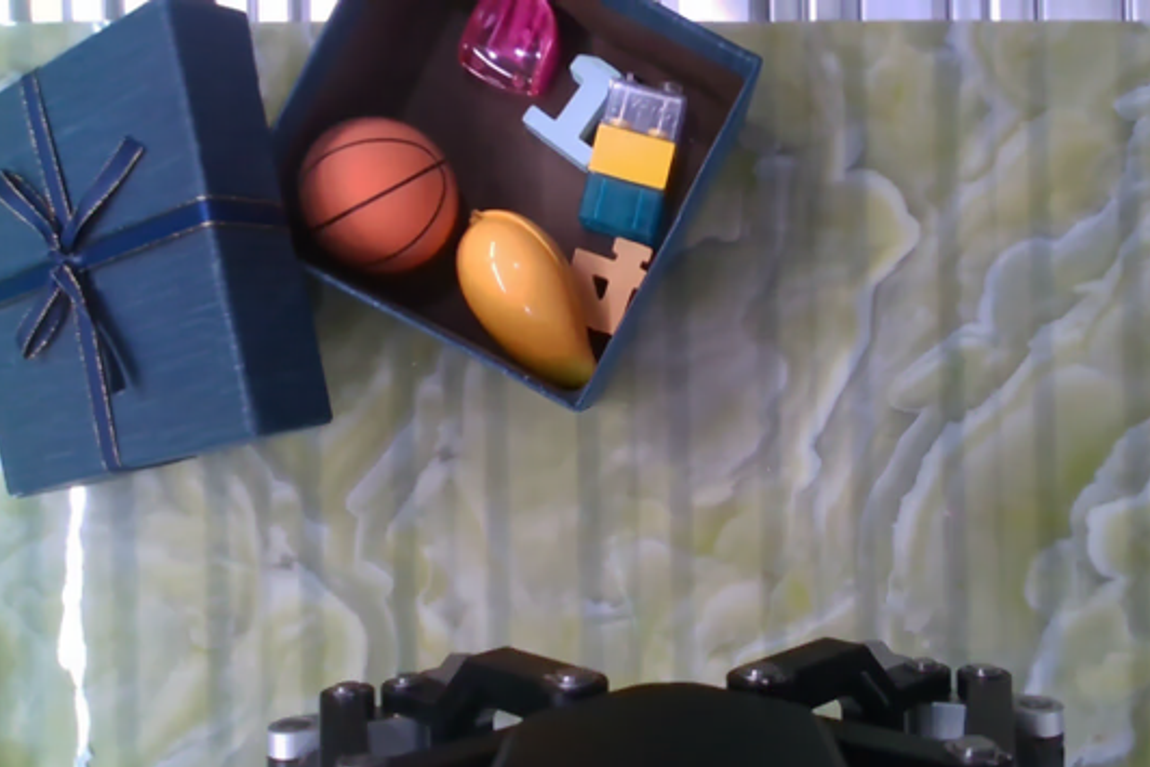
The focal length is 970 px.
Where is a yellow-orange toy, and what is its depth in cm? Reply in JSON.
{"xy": [517, 281], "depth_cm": 38.9}
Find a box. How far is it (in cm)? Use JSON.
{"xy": [167, 377], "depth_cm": 34.1}
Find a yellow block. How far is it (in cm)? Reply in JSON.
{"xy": [632, 158], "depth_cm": 39.6}
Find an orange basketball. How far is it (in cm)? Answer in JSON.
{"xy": [379, 186], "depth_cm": 36.6}
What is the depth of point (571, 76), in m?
0.418
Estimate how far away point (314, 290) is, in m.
0.424
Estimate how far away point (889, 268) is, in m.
0.429
